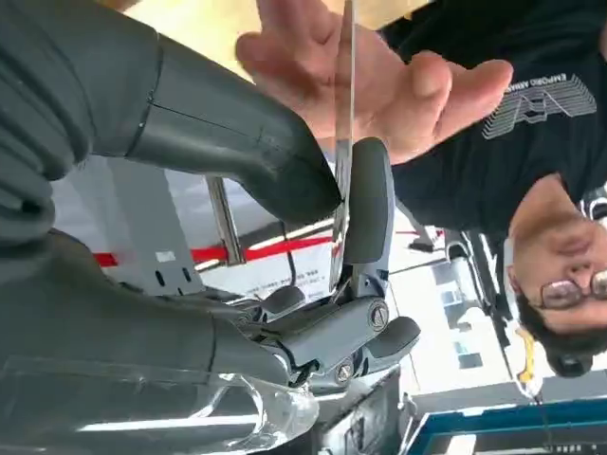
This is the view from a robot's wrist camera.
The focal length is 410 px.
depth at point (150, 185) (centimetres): 129.5
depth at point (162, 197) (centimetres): 131.7
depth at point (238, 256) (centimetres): 156.3
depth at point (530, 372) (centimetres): 163.1
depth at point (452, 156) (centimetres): 69.7
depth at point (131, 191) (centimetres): 122.0
